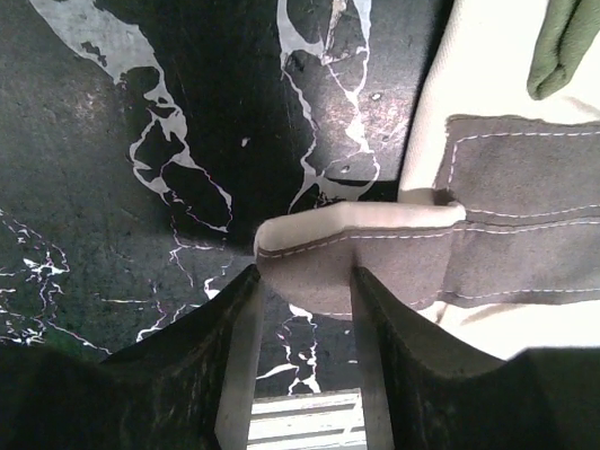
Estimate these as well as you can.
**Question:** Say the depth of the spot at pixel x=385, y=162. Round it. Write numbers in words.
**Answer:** Fourteen centimetres

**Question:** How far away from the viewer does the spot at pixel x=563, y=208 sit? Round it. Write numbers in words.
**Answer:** Fifteen centimetres

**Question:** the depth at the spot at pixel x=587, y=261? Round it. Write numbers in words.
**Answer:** Seventeen centimetres

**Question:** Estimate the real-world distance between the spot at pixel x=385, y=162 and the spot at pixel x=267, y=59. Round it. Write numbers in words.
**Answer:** Five centimetres

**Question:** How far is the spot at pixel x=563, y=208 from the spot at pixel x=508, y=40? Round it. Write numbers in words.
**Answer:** Seven centimetres

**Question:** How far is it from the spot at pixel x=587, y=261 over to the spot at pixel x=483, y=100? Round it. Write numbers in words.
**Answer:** Nine centimetres

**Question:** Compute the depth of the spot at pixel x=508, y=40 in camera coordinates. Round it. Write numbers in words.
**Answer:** Eleven centimetres

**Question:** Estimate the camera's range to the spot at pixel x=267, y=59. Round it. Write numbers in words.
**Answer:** Eleven centimetres

